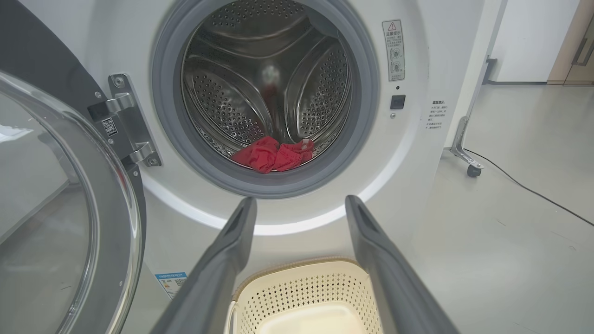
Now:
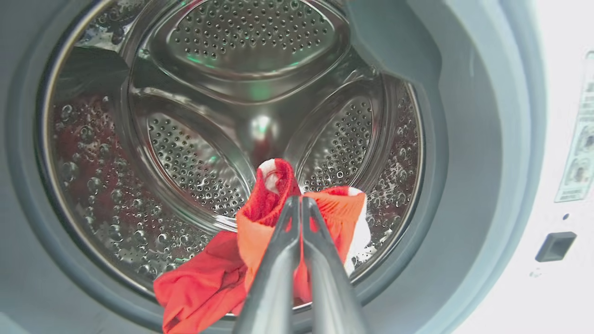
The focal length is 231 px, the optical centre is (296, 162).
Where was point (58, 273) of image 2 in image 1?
[208, 142]
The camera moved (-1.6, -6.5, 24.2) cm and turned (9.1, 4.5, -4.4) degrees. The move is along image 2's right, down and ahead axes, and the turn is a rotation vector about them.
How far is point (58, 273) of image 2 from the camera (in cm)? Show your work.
In image 1: (208, 142)
Lens distortion: too large to triangulate
Estimated depth ~ 15.7 cm
